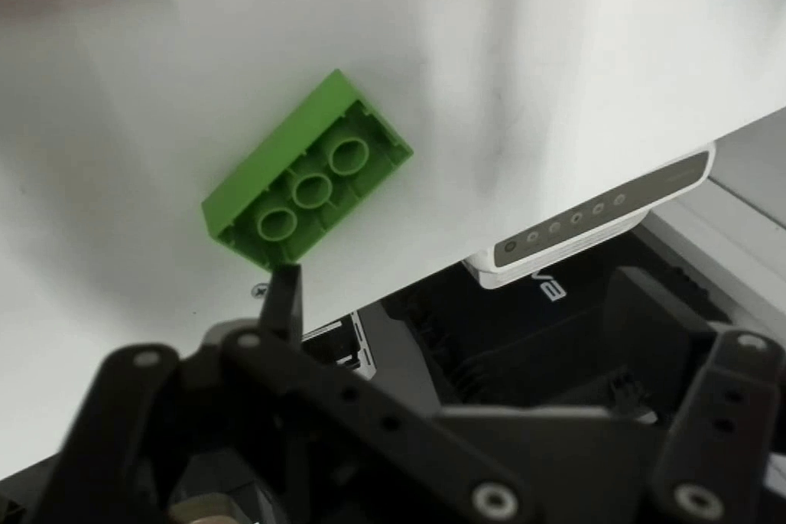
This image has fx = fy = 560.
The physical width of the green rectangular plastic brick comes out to 4 centimetres.
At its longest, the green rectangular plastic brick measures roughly 7 centimetres.
